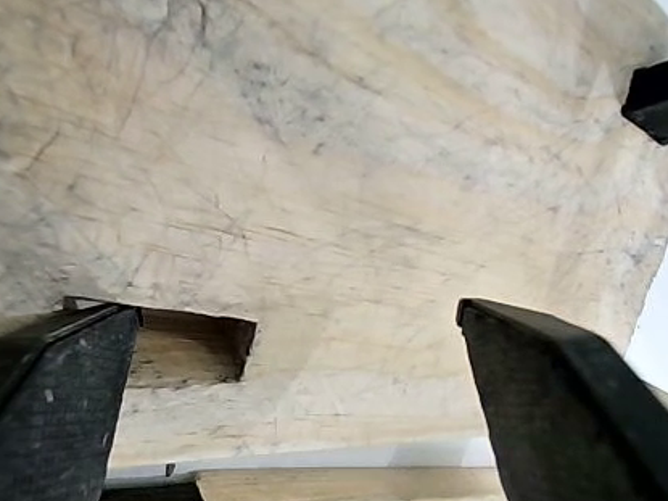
Q1. The surface at [7, 192] — depth?
A1. 3.0in, roughly.

Q2. The surface at [569, 29] — depth?
A2. 5.6in, roughly.

Q3. The surface at [562, 57] — depth?
A3. 5.7in, roughly.

Q4. The surface at [66, 264] — depth?
A4. 3.2in, roughly.

Q5. The surface at [496, 115] — depth?
A5. 5.1in, roughly.

